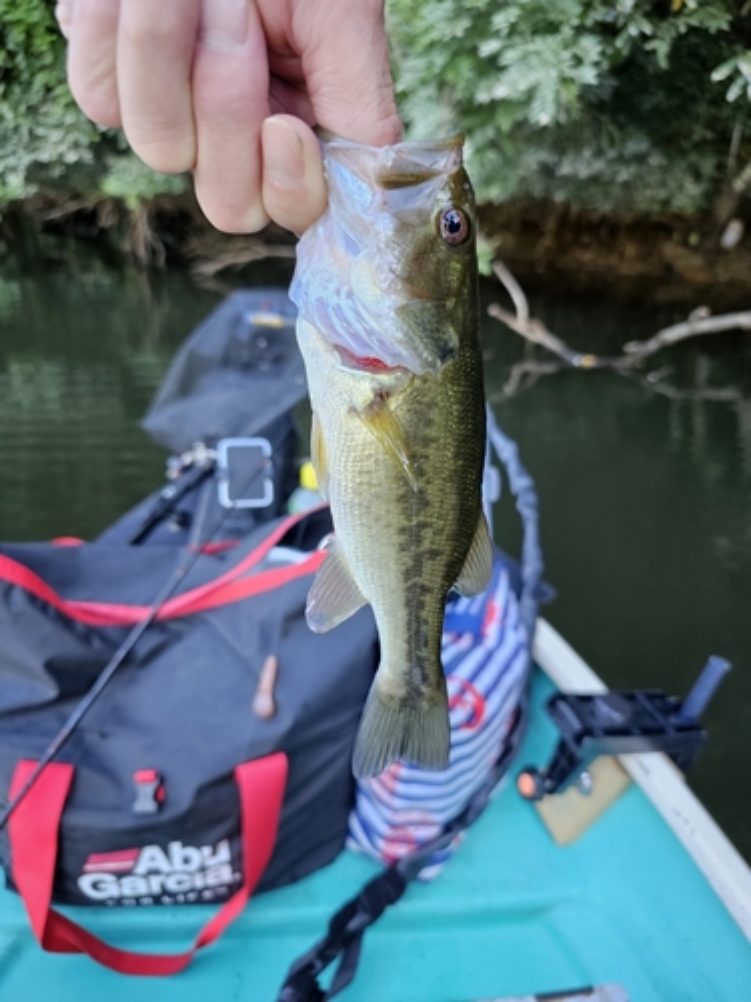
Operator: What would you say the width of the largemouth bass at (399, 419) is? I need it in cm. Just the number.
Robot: 5.8
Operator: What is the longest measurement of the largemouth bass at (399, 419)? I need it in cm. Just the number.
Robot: 21.0
